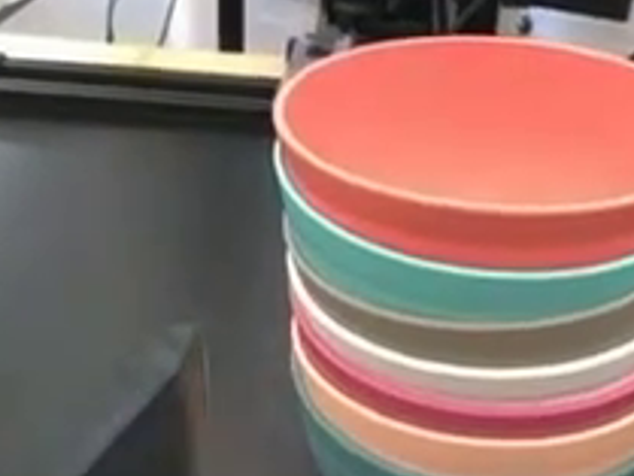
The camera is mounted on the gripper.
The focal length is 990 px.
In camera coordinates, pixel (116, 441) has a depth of 7.9 cm.
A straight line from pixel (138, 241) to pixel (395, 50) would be 27.5 cm long.
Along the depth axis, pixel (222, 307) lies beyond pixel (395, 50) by 16.5 cm.
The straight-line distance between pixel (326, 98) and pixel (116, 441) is 29.3 cm.
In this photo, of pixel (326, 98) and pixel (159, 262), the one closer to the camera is pixel (326, 98).
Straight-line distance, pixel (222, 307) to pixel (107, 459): 47.2 cm.
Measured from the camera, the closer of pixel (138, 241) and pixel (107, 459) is pixel (107, 459).
